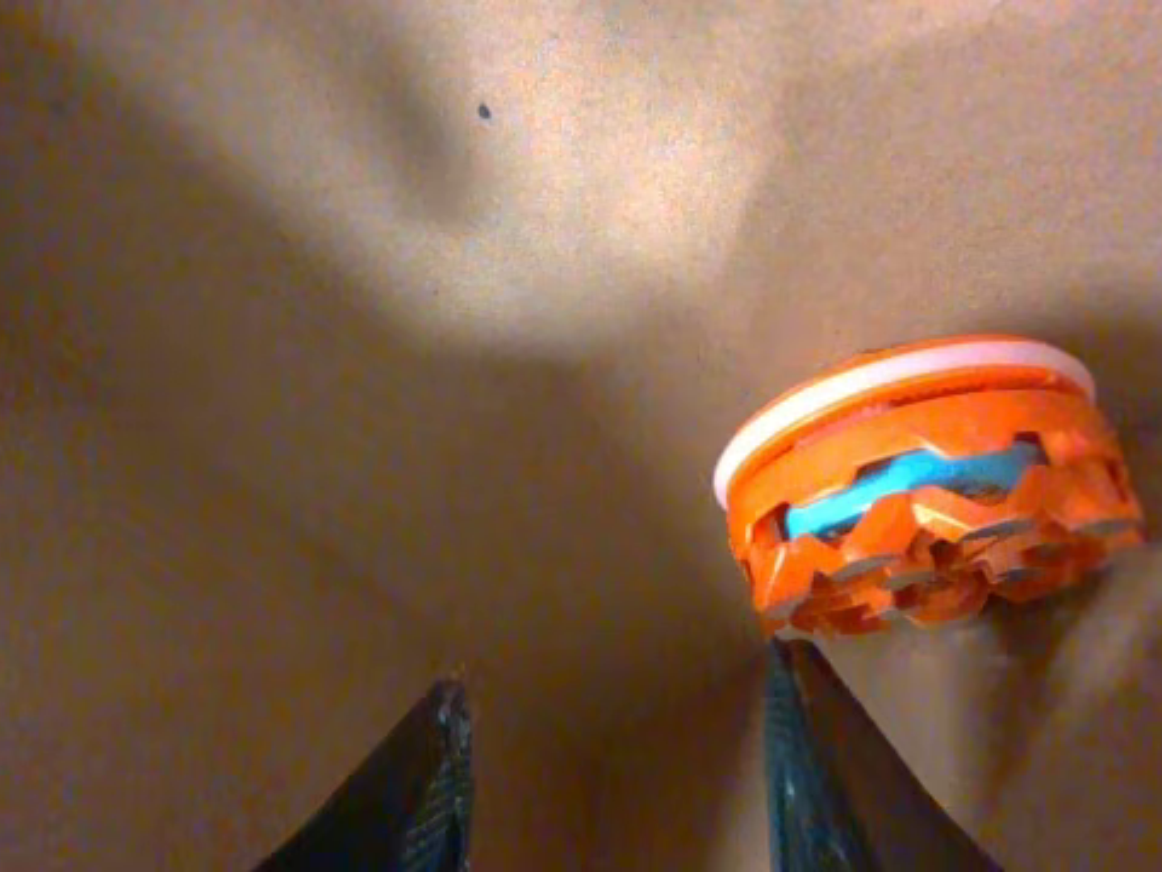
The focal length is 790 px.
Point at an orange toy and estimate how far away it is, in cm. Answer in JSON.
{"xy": [923, 483], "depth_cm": 9.6}
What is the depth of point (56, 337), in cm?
13.4
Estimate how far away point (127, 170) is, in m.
0.119
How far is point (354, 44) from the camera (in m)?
0.108
